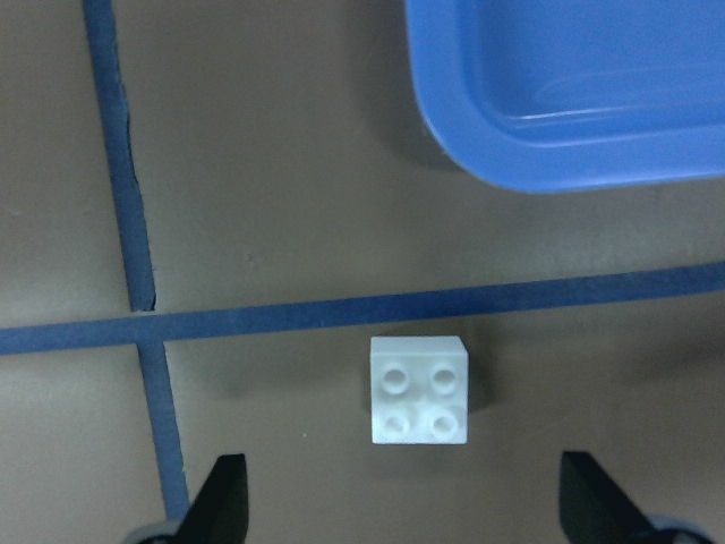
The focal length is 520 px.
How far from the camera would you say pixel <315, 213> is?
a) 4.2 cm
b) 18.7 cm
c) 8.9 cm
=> b) 18.7 cm
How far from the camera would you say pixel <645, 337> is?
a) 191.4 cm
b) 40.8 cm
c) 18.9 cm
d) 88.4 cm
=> c) 18.9 cm
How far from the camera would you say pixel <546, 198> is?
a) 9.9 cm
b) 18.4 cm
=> b) 18.4 cm
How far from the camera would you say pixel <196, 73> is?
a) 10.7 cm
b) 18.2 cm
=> b) 18.2 cm
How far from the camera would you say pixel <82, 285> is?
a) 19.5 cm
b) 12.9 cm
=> a) 19.5 cm
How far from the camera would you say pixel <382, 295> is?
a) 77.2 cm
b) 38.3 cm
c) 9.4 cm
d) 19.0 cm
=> d) 19.0 cm
